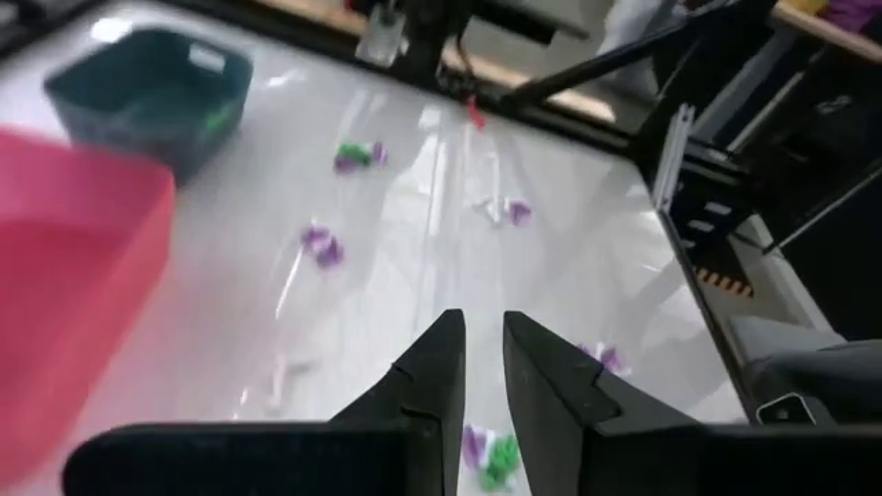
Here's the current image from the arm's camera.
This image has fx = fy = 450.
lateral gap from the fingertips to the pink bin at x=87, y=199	25 centimeters left.
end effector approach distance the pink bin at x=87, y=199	19 centimeters.
